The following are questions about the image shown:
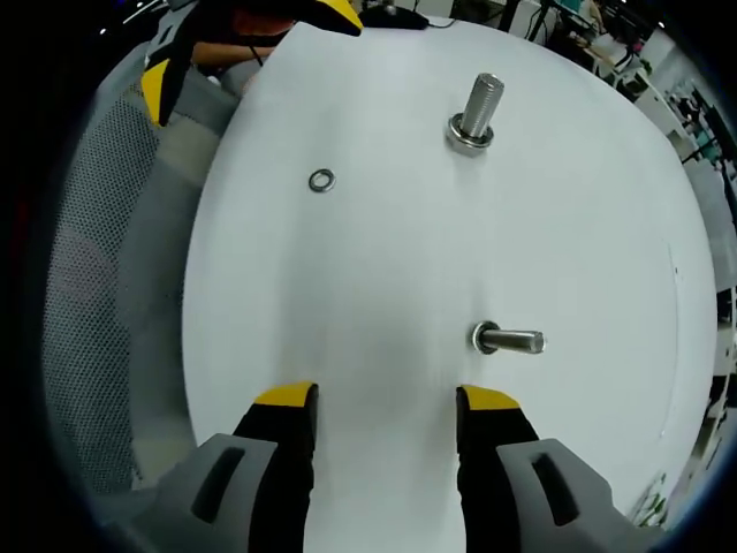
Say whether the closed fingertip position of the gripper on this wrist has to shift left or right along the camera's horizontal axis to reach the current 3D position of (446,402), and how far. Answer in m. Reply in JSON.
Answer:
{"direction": "right", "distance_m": 0.039}

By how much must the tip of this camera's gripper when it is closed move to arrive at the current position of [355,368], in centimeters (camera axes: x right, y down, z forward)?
(-1.6, -1.1, 1.2)

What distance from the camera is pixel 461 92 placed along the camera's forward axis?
6.95 inches

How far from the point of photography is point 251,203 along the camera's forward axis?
0.16 meters

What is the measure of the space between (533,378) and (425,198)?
14.3 centimetres

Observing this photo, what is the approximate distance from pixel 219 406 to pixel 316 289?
0.12 m

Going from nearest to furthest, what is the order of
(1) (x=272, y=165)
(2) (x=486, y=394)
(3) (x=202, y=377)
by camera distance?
(2) (x=486, y=394)
(3) (x=202, y=377)
(1) (x=272, y=165)

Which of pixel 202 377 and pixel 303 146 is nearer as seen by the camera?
pixel 202 377

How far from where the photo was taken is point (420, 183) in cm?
15.7

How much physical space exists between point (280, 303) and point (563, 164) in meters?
0.27

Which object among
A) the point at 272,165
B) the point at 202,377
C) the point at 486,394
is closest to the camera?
the point at 486,394

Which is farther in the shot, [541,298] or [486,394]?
[541,298]

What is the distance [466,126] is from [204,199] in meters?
0.22

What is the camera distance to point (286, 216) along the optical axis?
0.16m

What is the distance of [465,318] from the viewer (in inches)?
5.52

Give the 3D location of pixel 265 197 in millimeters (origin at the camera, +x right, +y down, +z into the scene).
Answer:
(-81, -62, 159)

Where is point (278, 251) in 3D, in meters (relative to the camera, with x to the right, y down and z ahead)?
(-0.064, -0.020, 0.151)

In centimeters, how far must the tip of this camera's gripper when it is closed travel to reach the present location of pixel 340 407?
3.0

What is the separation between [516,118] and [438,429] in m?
0.27

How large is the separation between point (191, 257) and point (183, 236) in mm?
34

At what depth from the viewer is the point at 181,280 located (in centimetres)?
16.2

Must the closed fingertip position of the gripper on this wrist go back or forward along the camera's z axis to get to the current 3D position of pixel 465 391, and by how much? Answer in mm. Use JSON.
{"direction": "back", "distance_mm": 31}

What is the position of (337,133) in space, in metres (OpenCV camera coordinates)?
(-0.030, -0.119, 0.168)

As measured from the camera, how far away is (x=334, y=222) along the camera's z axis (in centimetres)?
15.3

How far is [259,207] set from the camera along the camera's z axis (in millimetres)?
158

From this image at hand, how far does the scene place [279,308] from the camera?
0.475 ft

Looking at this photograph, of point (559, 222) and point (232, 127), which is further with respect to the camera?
point (232, 127)
